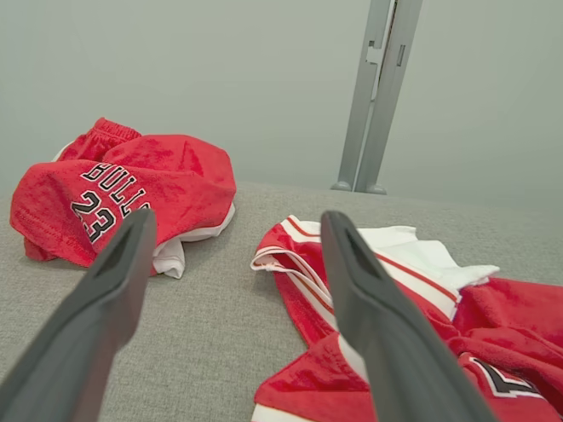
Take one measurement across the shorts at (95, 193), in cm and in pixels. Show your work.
True span ≈ 17.5 cm
Edge pixels: (18, 183), (234, 212)
Apparent span = sqrt((234 - 18)^2 + (212 - 183)^2) = 218 px
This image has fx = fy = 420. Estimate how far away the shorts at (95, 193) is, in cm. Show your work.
Distance = focal length * true span / apparent span = 420 * 17.5 / 218 = 33.7 cm
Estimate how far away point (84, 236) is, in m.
0.333
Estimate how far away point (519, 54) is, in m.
0.668
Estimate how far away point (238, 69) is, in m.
0.740
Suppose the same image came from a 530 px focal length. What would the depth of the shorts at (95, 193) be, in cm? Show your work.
Distance = focal length * true span / apparent span = 530 * 17.5 / 218 = 42.5 cm
